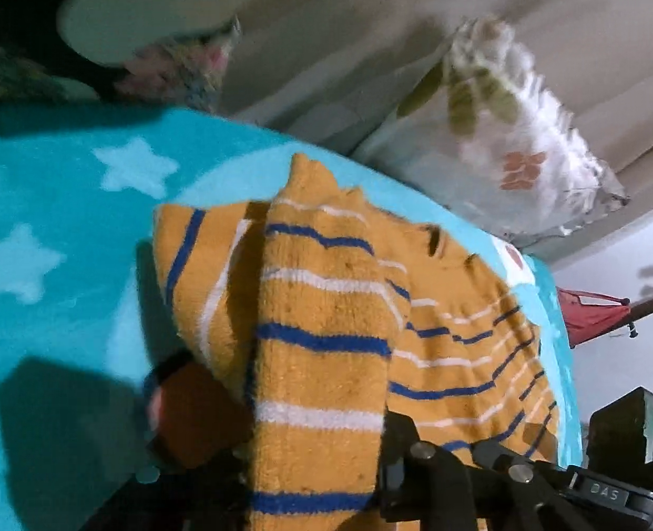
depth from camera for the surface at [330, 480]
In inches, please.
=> 2.9
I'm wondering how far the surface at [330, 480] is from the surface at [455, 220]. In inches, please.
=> 15.9
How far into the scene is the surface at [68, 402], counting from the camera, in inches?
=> 4.5
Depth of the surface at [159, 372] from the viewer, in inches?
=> 5.9
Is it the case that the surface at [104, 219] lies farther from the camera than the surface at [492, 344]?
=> nope
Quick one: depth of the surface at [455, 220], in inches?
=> 16.4
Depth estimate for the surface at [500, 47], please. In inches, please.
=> 8.2
